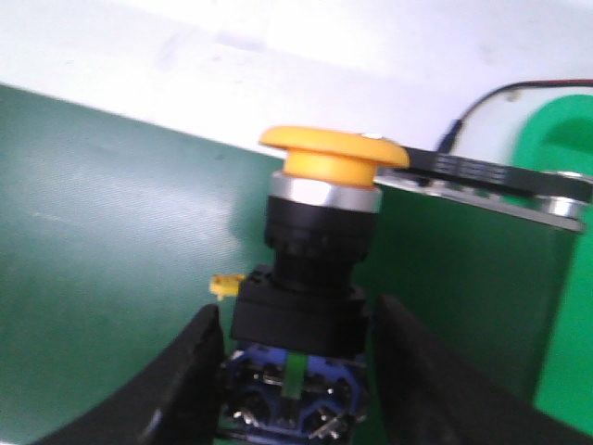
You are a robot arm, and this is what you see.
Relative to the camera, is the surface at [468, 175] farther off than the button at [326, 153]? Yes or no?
yes
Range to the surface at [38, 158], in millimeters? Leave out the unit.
203
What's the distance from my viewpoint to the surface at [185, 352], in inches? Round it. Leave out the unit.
4
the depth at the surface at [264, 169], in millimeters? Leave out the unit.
209
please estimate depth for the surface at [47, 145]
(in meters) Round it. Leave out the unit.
0.20
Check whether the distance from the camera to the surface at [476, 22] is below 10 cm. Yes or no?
no
